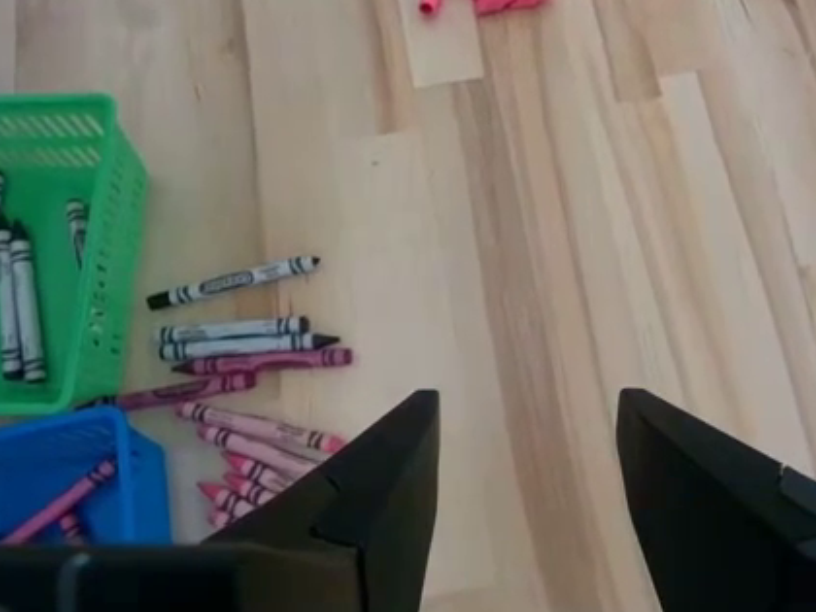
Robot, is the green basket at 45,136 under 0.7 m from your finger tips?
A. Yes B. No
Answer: A.
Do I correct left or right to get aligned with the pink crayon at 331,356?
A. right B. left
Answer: B.
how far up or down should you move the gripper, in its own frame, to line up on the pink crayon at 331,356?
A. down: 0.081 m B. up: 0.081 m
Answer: A.
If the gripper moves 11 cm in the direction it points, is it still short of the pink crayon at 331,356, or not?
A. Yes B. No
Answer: A.
